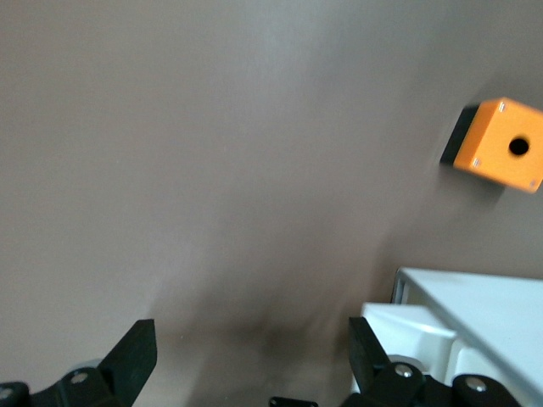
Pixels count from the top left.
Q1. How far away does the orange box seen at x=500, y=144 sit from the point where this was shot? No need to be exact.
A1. ~33 cm

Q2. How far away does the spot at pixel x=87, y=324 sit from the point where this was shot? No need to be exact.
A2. ~43 cm

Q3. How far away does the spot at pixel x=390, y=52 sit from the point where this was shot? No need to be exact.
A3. ~37 cm

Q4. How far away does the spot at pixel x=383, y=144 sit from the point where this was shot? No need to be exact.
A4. ~39 cm

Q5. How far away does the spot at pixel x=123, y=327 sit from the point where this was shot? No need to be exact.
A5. ~43 cm

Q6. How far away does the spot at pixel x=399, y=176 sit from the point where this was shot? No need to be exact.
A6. ~40 cm

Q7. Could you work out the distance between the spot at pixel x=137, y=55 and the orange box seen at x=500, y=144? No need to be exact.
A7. ~40 cm

